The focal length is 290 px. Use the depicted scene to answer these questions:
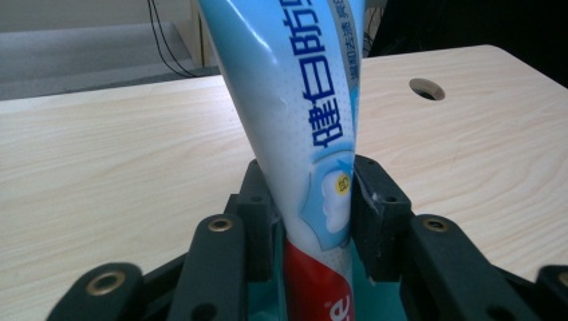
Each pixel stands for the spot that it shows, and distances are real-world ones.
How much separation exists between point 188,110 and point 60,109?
115 millimetres

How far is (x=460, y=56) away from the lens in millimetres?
470

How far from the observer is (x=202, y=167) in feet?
0.825

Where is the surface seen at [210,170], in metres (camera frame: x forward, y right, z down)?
(0.251, -0.063, 0.008)

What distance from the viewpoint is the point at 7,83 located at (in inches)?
45.03

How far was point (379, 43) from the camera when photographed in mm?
1519

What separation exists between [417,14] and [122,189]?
4.855ft

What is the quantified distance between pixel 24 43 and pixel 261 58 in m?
1.785

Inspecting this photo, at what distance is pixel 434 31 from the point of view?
1275 mm

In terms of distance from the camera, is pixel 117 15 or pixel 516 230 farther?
pixel 117 15

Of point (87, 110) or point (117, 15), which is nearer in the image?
point (87, 110)

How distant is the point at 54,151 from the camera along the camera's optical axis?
23.9 centimetres

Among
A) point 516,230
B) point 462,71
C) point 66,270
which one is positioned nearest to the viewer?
point 66,270

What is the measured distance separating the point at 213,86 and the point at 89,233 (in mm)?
192

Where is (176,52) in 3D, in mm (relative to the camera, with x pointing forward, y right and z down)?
(1442, -538, -539)

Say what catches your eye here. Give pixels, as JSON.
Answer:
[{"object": "tube", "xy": [302, 100]}]

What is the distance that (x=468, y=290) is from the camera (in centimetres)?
5.2

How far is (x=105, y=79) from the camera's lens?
1249mm
